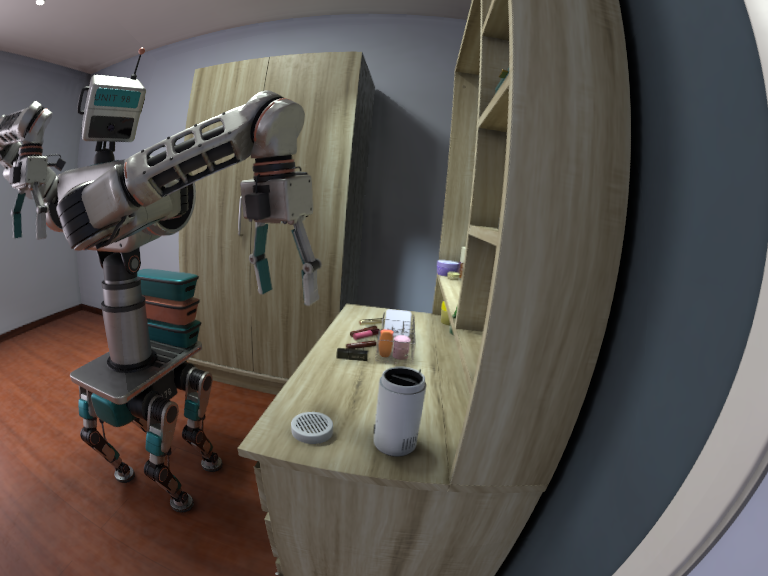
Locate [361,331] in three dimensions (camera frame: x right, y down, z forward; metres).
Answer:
(-0.061, 0.118, 0.906)

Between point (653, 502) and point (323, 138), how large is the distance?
167.7 centimetres

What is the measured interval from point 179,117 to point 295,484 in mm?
2712

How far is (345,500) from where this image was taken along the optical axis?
1.386 ft

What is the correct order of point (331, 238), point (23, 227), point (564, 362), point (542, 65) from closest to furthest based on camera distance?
point (542, 65) → point (564, 362) → point (331, 238) → point (23, 227)

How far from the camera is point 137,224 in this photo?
1.624 ft

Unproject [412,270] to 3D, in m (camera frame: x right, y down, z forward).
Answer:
(0.182, -0.112, 2.134)

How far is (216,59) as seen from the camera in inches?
75.39

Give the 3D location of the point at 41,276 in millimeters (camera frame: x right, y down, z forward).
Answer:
(-3229, -108, 1982)

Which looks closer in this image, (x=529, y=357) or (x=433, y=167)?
(x=529, y=357)

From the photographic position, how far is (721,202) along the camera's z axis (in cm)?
16.9

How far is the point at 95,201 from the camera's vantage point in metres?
0.345

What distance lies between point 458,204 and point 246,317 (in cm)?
128.2

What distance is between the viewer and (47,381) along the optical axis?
4.394ft

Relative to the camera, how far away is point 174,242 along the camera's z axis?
7.433ft

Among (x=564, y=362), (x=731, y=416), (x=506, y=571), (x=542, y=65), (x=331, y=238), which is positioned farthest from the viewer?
(x=331, y=238)

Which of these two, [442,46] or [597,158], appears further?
[442,46]

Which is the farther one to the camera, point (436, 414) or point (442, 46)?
point (442, 46)

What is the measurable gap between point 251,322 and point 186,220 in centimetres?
104.2

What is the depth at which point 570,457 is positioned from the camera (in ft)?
1.237

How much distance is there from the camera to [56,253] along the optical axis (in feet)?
7.050

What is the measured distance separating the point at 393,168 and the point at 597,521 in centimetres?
202.1

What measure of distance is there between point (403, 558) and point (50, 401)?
7.015 ft
